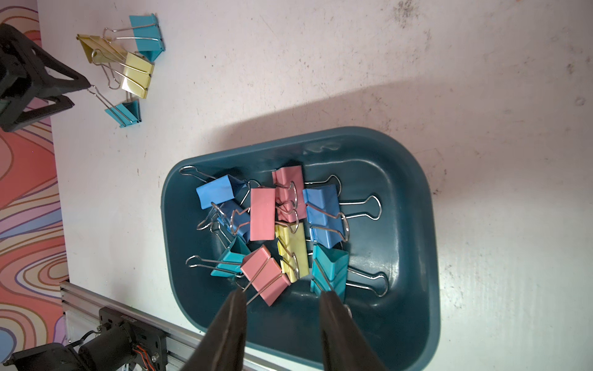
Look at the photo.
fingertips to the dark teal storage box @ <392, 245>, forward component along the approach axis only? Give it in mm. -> The dark teal storage box @ <392, 245>: 84 mm.
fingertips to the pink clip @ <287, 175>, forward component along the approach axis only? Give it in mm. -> The pink clip @ <287, 175>: 128 mm.
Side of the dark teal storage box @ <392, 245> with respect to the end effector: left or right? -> Going by the photo, right.
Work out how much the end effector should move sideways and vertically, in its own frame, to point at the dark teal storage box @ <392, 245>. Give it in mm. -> You'd move 94 mm to the right and 41 mm down.
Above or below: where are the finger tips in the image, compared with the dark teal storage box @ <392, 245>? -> The finger tips appear below the dark teal storage box @ <392, 245> in the image.
